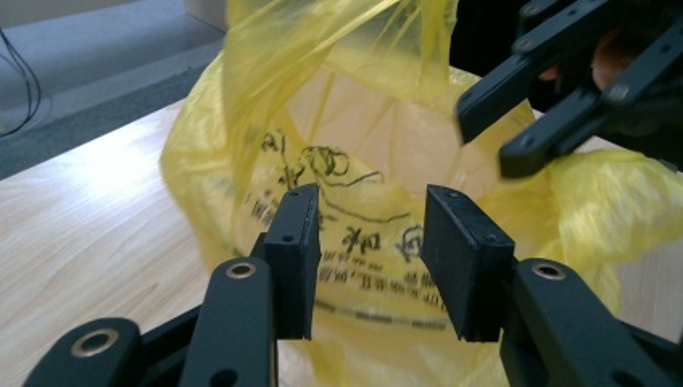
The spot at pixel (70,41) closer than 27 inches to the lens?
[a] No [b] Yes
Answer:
a
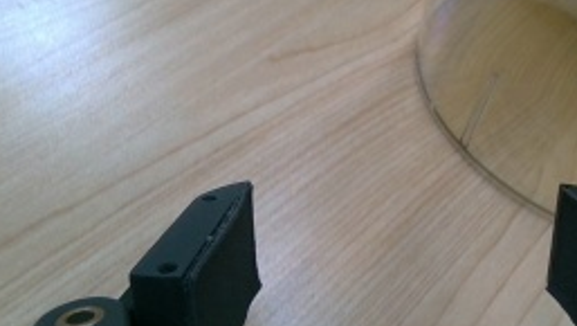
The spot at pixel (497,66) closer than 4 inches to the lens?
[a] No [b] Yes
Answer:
a
